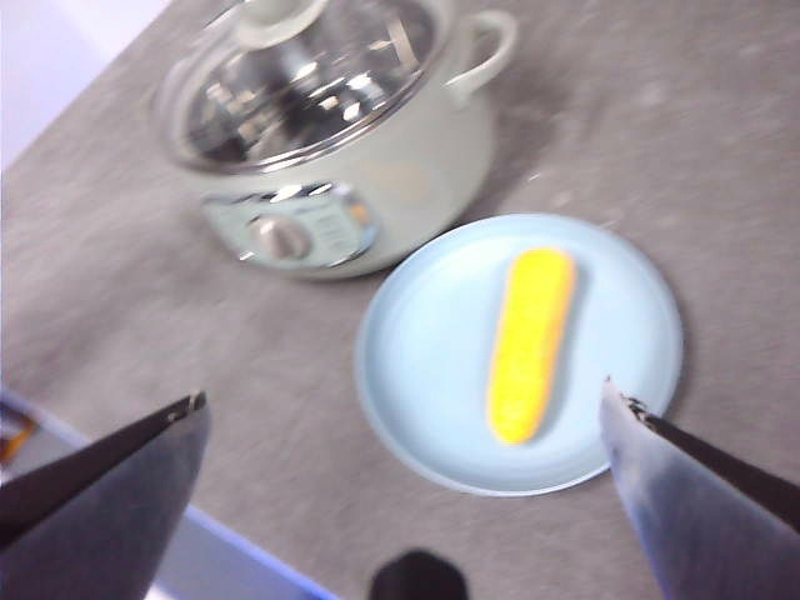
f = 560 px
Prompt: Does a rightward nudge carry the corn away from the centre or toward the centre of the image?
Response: away from the centre

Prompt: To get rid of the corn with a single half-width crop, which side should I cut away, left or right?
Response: right

